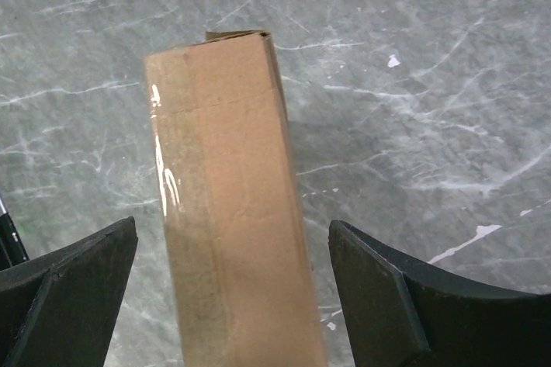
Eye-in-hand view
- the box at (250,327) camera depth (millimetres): 146
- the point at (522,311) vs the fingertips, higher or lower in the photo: lower
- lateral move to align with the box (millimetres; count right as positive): +8
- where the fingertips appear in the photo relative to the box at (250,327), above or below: above
